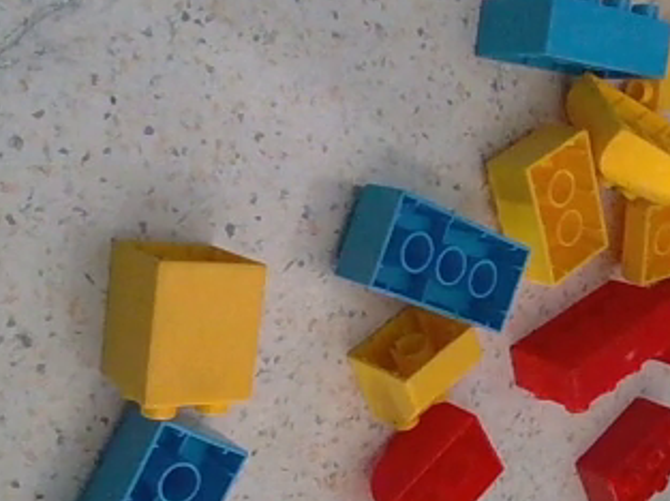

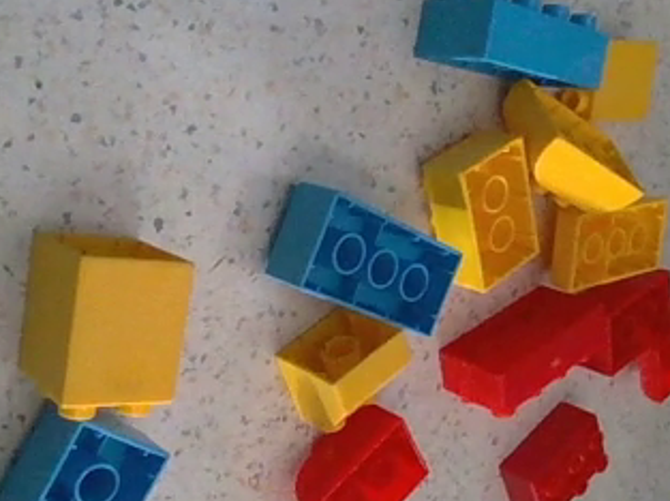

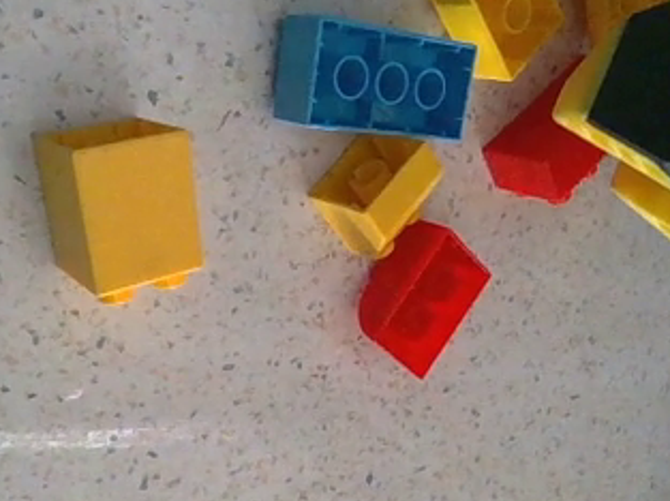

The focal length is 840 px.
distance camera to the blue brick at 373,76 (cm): 26.0
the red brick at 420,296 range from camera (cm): 29.6
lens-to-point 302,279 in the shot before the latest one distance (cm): 24.8
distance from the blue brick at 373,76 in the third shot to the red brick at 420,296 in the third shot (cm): 8.0
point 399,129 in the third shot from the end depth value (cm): 28.0
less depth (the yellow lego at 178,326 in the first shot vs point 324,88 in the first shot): yellow lego at 178,326 in the first shot
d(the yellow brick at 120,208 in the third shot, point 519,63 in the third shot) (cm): 15.4
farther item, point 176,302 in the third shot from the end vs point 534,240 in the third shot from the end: point 534,240 in the third shot from the end
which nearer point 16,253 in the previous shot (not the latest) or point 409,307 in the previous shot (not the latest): point 16,253 in the previous shot (not the latest)
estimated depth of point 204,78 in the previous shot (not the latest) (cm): 24.0
